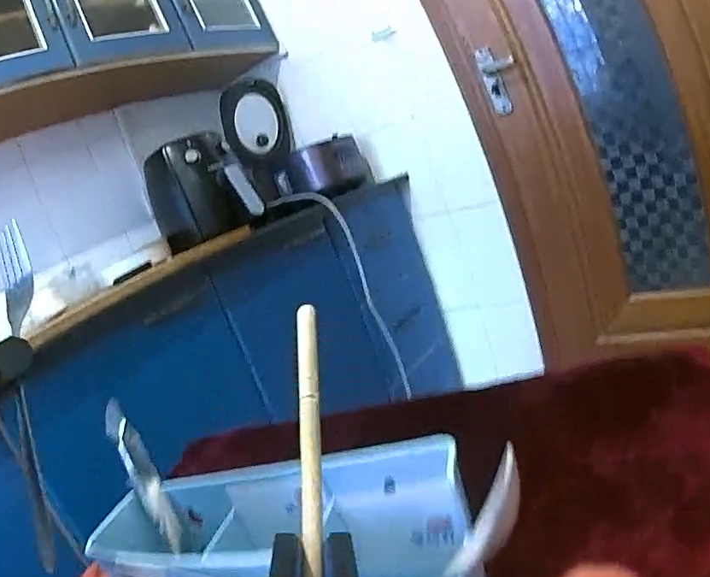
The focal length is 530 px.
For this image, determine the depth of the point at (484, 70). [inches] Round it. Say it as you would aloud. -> Fifty inches
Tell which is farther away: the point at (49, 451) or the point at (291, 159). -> The point at (291, 159)
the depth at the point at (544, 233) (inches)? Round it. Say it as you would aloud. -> Fifty-three inches
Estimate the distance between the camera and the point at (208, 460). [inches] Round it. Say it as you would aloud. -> Twenty-one inches
